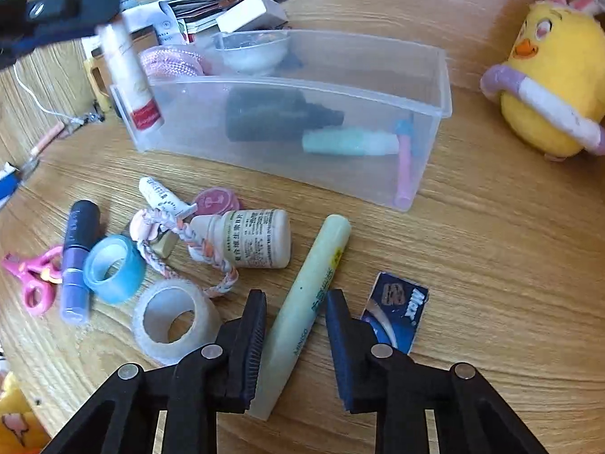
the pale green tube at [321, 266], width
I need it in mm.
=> 16 mm.
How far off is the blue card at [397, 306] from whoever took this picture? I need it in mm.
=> 117 mm.
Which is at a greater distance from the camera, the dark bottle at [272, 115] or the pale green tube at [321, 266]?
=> The dark bottle.
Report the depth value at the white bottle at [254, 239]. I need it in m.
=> 0.125 m.
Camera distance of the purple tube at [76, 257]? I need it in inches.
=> 5.3 in.
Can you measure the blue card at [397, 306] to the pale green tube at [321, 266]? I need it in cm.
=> 4.0 cm.
